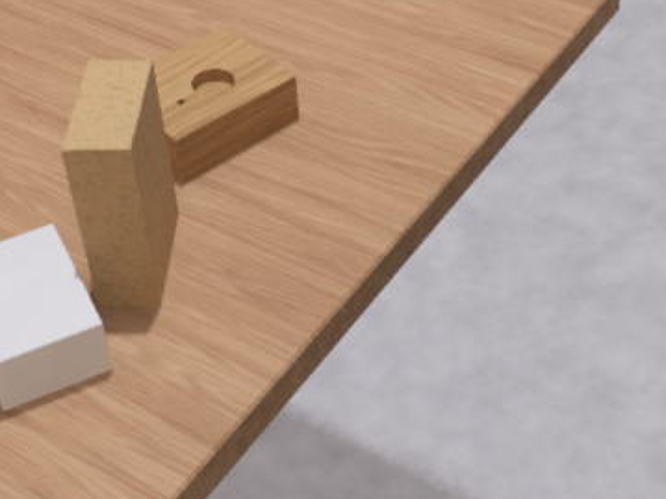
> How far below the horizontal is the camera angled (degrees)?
About 44 degrees
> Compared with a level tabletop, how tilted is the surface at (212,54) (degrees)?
About 0 degrees
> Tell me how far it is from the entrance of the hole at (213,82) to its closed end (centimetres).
About 1.1 centimeters
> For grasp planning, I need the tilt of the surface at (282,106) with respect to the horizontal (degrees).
About 90 degrees
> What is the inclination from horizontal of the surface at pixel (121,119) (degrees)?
About 0 degrees
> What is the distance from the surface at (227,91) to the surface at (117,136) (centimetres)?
About 17.6 centimeters
